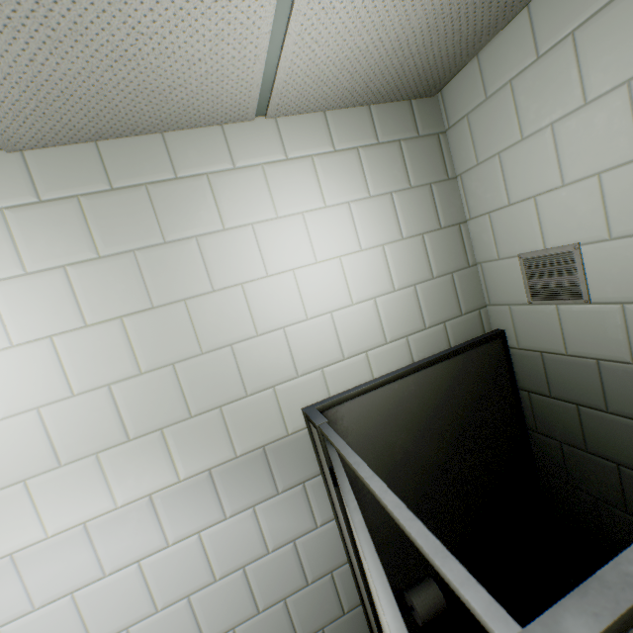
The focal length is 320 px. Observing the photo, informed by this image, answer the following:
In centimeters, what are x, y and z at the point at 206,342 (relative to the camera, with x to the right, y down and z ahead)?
(-49, 12, 139)

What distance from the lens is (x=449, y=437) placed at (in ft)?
5.46

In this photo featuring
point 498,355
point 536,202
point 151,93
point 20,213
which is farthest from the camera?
point 498,355

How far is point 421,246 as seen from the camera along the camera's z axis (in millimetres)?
1708

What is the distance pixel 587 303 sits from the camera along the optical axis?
4.37ft

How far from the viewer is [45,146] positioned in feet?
3.94

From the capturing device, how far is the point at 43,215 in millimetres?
1211

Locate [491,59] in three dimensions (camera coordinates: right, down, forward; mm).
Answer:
(773, -1136, 1401)

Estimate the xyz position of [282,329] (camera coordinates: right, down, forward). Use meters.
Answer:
(-0.16, 0.06, 1.49)

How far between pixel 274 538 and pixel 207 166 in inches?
68.3

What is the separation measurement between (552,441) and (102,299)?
7.54ft

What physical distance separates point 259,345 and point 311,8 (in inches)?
47.1

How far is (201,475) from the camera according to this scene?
55.1 inches

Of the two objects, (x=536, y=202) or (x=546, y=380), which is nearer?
(x=536, y=202)

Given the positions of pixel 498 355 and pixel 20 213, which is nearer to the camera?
pixel 20 213

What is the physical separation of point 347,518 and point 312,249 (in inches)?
46.6

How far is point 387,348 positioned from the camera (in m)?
1.66

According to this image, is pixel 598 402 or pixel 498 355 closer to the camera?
pixel 598 402

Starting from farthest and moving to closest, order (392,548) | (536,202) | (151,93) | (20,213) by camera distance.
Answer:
1. (392,548)
2. (536,202)
3. (20,213)
4. (151,93)

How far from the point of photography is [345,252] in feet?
5.18

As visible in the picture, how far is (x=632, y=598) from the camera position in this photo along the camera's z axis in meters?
0.44

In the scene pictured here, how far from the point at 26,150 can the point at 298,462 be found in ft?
5.58

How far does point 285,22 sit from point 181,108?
0.49 meters
